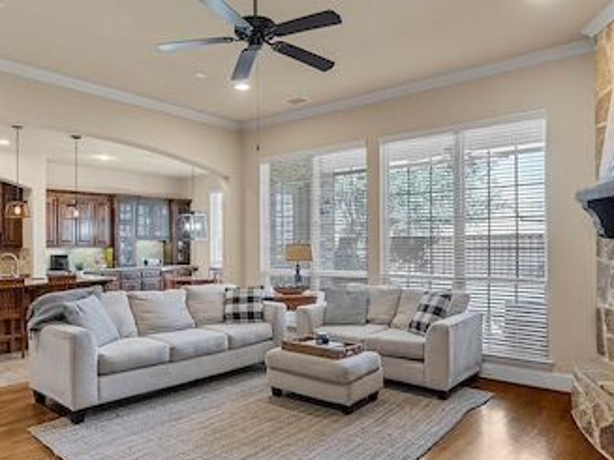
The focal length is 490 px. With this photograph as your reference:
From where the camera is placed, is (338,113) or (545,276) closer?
(545,276)

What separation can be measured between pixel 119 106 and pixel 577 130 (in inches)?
189

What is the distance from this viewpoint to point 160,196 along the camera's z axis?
11.3 meters

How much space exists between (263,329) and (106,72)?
10.3 feet

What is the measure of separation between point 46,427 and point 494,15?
466cm

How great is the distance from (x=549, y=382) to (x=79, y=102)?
5.55m

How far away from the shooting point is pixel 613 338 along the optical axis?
12.4 ft

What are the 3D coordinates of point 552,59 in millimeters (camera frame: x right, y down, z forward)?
(2253, -1565, 4629)

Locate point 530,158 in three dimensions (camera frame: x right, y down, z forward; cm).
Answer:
(214, -68, 481)

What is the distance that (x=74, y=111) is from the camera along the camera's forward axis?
5.30 m

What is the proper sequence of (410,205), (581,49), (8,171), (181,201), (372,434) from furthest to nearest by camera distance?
(181,201)
(8,171)
(410,205)
(581,49)
(372,434)

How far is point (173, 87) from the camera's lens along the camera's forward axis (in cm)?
554

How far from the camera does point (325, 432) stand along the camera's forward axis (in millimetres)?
3520

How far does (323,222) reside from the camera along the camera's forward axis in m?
6.42

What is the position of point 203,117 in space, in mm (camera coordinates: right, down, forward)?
(-1405, -1517, 6689)

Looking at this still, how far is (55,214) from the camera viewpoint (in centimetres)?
950

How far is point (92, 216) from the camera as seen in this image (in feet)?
33.0

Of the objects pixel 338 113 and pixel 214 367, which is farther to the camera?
pixel 338 113

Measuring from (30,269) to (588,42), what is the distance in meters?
8.68

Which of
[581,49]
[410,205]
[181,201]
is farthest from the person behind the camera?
[181,201]

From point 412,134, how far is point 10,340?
5412 millimetres

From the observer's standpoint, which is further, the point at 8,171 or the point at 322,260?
the point at 8,171

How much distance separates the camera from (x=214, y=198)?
36.3 feet
